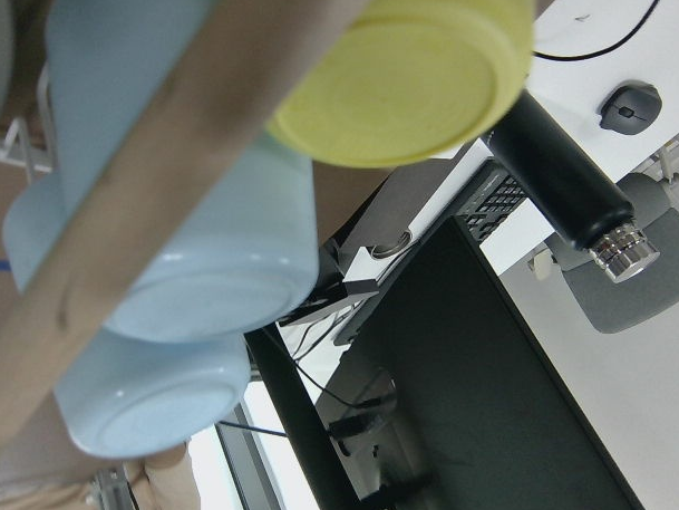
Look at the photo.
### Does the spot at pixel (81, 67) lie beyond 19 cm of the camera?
No

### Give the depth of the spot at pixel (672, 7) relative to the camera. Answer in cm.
57.5

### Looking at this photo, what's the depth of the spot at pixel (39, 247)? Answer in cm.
16.8

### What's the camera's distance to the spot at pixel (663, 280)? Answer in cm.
165.3

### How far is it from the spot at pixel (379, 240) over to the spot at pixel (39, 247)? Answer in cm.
42.2

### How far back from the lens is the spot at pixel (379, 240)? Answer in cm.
56.5

